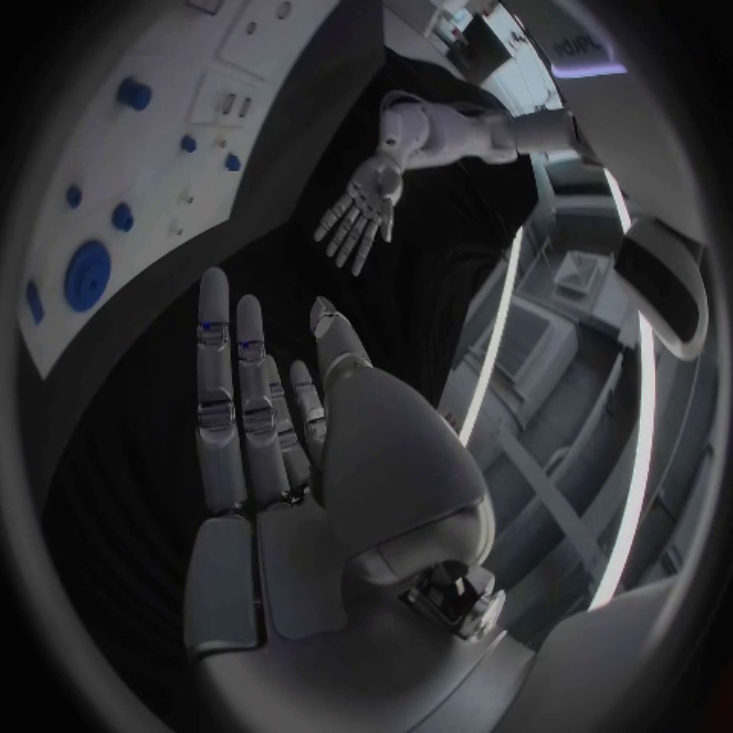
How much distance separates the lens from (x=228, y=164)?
0.701 ft

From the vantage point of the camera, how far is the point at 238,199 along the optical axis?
321 millimetres

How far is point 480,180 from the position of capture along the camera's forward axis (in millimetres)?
932

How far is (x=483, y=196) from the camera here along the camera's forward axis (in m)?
0.958

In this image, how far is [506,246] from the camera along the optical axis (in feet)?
3.423

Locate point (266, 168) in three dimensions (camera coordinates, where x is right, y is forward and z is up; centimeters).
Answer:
(-20.6, 33.9, 34.4)

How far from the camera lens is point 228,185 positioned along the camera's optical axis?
0.255m

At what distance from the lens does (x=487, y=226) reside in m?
1.014

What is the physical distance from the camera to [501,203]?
0.966 metres

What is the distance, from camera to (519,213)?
97.9 centimetres

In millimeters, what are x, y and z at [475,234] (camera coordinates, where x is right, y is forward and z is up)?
(692, 1027, 636)

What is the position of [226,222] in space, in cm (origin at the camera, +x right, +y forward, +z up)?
(-27.7, 33.0, 23.8)
